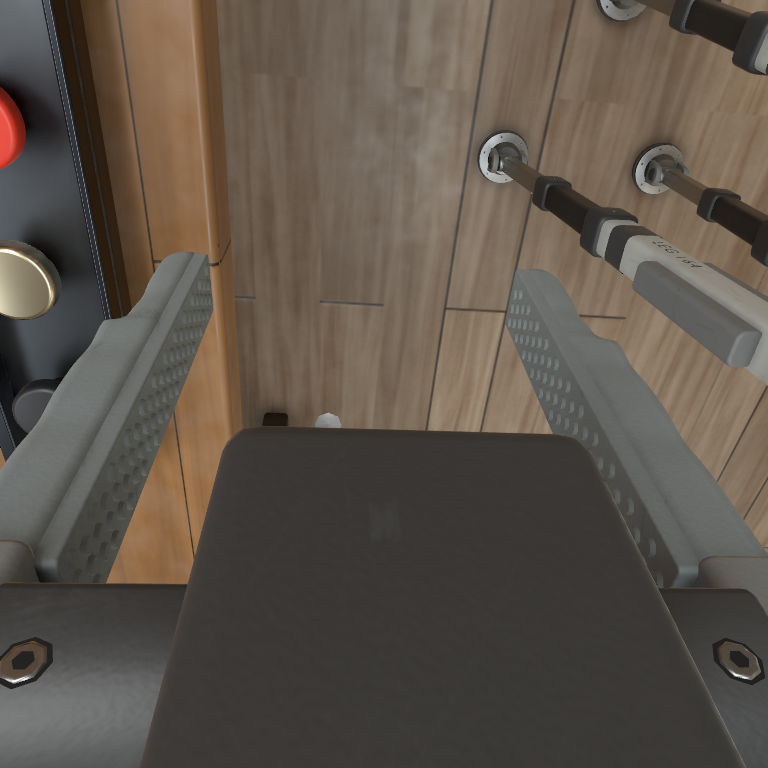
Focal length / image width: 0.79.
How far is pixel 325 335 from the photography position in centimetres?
139.8

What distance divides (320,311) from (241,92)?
462 mm

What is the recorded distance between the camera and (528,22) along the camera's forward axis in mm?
1064

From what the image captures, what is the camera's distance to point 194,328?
0.143 meters

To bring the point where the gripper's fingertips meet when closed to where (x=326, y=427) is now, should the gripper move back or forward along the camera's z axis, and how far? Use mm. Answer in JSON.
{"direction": "back", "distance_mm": 112}

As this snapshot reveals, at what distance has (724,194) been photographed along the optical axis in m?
0.944

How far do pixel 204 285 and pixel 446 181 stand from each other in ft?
3.732

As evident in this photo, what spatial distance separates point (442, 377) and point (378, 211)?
43.7 cm

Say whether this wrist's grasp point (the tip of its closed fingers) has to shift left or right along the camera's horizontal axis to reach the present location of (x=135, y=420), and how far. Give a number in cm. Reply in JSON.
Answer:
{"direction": "left", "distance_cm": 3.7}

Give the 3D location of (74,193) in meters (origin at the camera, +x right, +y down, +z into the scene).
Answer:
(-0.207, -0.127, 0.408)

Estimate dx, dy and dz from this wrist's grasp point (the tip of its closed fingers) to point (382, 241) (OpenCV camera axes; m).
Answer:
(0.002, -0.272, 1.111)

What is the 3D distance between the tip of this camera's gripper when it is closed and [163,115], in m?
0.317

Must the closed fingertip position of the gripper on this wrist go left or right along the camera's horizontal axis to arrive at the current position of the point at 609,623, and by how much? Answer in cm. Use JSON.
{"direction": "right", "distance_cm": 1.9}

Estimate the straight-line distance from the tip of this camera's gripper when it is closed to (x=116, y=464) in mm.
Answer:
89

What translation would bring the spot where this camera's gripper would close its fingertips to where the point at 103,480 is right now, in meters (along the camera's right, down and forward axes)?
(-0.036, 0.040, -0.075)

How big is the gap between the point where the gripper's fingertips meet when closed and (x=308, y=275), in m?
1.176

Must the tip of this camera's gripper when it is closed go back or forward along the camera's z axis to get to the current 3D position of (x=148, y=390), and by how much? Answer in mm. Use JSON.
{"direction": "back", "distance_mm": 55}

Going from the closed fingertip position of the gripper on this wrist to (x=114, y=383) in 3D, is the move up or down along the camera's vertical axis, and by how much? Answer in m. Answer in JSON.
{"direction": "down", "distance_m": 0.026}

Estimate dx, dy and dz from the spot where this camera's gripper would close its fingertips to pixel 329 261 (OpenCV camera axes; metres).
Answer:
(-0.110, -0.234, 1.131)

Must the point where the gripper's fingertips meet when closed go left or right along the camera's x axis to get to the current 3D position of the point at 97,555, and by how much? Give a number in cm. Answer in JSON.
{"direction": "left", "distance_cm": 3.7}
